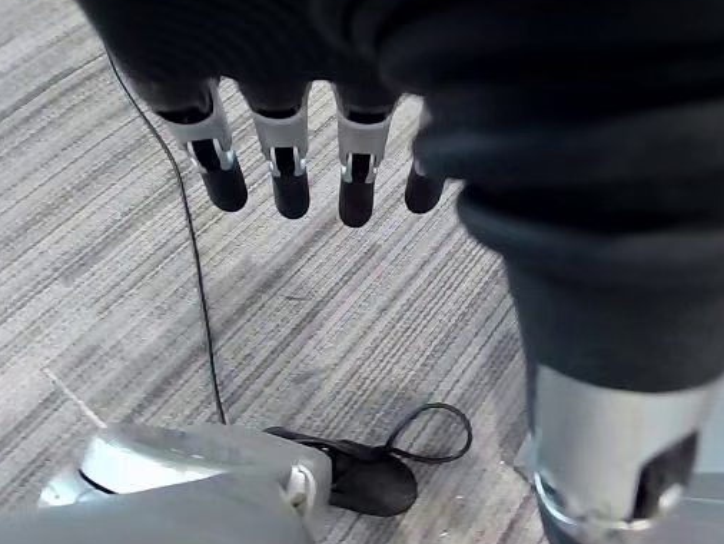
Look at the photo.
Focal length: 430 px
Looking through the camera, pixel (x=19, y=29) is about 65.9 centimetres away.
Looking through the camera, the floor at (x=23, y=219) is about 54.5 centimetres away.
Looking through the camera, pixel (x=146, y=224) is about 56.8 centimetres away.
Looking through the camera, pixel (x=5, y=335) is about 48.6 centimetres away.
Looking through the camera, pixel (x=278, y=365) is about 52.0 centimetres away.
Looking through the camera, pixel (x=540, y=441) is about 9.8 centimetres away.
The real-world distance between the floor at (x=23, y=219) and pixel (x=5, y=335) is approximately 15.5 centimetres.
